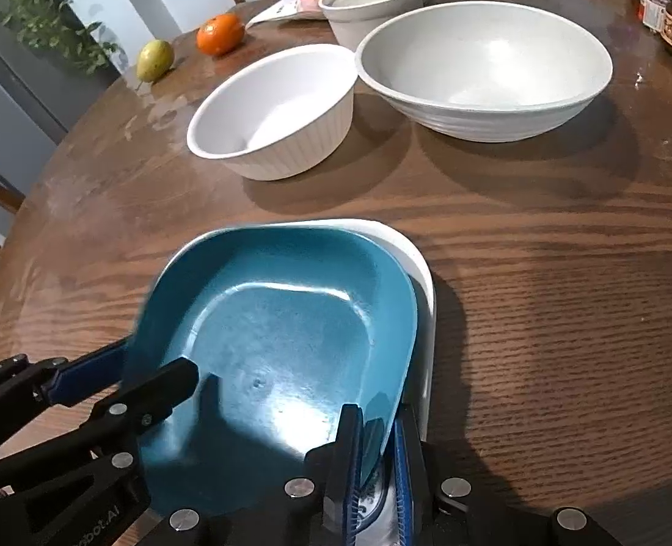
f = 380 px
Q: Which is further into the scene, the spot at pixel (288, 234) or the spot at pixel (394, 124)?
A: spot at pixel (394, 124)
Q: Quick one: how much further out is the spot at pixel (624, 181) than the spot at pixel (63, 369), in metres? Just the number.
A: 0.036
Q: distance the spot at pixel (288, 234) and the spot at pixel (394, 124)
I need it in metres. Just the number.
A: 0.121
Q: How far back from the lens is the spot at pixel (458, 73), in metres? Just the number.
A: 0.221
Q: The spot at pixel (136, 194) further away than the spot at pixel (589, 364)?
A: Yep.
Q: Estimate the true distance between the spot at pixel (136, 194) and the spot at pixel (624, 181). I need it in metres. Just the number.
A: 0.369
